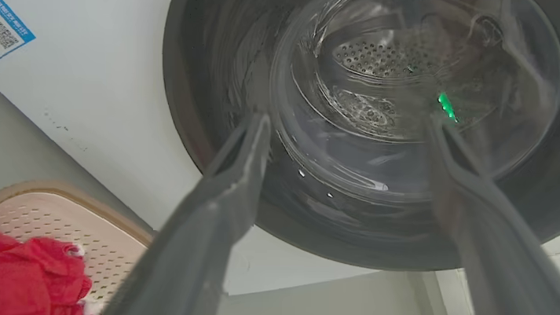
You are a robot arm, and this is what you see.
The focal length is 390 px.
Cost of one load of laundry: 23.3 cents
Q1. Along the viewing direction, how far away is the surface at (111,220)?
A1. Looks like 47.4 centimetres.

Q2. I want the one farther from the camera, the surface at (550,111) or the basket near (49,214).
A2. Probably the basket near (49,214).

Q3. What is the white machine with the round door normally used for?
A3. Washing clothes

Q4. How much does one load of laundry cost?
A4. One load of laundry costs 23.3 cents.

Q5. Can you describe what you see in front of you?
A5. I see the front of a white washing machine with a round, dark-rimmed door and a perforated metal drum visible through it. At the lower left there is a pale pinkish basket with small holes, holding some red fabric. My two grey gripper fingers reach in from the bottom of the view.

